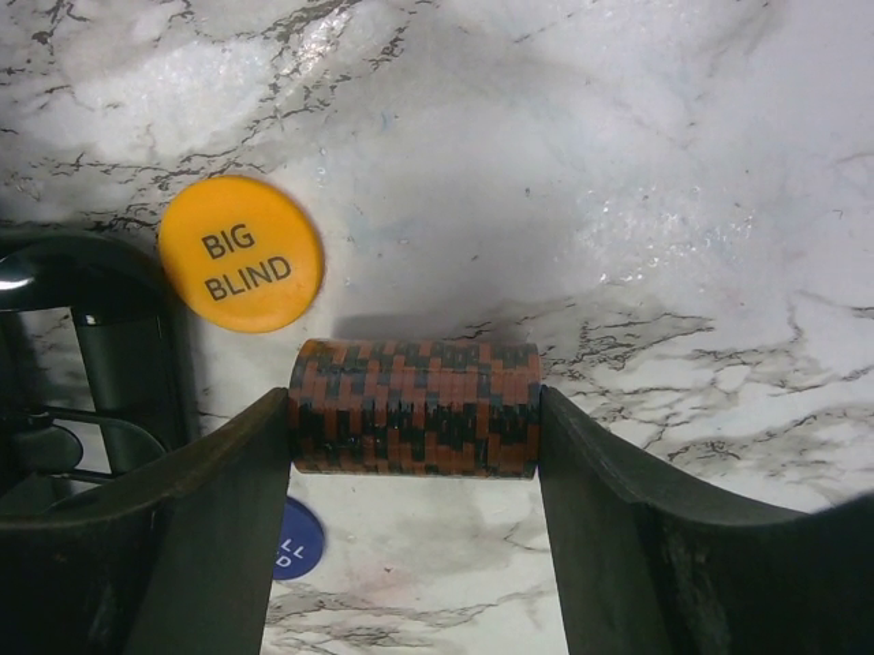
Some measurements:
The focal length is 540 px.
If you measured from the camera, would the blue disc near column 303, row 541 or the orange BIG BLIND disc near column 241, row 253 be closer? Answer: orange BIG BLIND disc
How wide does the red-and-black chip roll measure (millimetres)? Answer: 35
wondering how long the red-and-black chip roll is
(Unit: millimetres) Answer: 63
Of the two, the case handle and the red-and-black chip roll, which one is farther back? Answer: case handle
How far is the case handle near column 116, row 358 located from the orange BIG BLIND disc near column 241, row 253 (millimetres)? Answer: 48
